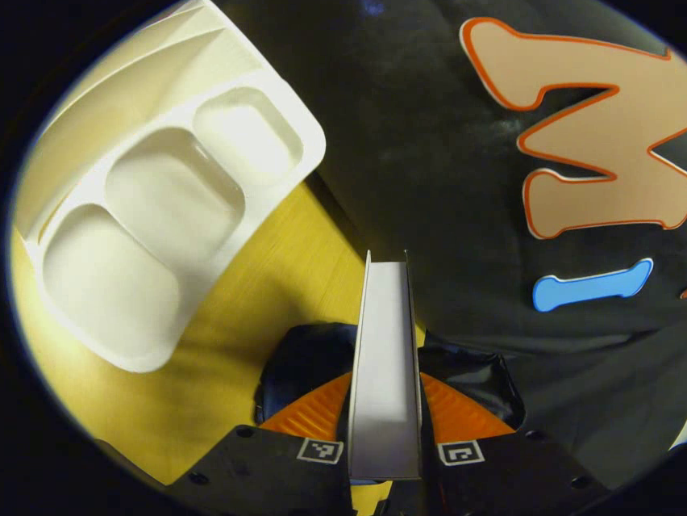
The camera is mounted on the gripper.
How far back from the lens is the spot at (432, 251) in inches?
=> ~16.2 in
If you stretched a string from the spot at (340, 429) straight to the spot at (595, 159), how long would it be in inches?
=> ~13.5 in
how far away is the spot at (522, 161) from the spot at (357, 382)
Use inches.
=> ~11.3 in
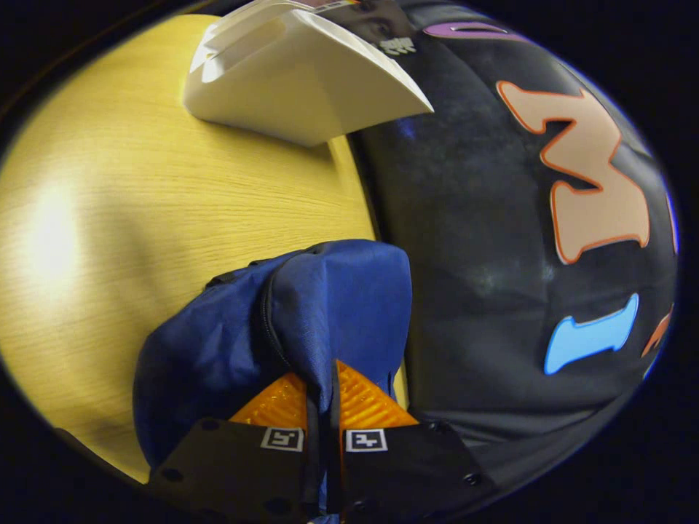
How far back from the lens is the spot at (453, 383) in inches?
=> ~17.4 in
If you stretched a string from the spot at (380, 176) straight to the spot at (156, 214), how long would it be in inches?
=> ~16.5 in
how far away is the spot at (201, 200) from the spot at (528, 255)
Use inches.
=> ~18.2 in
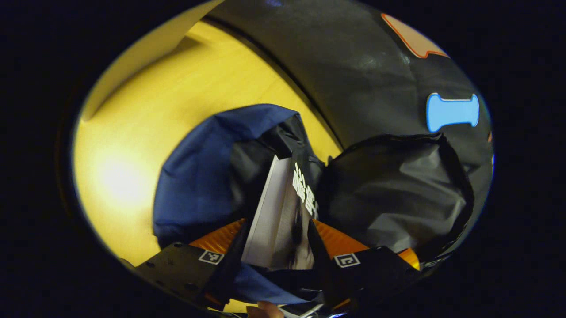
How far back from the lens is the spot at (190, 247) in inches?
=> ~2.6 in
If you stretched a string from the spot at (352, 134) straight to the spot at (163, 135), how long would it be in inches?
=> ~19.2 in
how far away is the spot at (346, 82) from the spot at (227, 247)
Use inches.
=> ~14.6 in
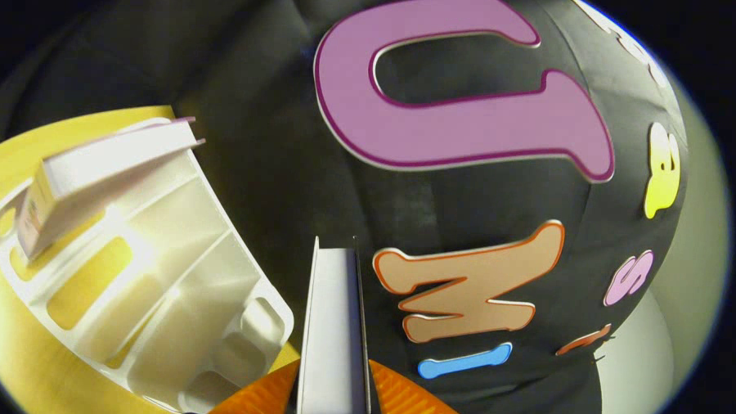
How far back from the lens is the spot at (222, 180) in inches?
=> ~14.5 in
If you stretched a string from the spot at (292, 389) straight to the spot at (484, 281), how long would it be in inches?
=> ~15.6 in
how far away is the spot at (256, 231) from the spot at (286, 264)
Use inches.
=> ~3.4 in
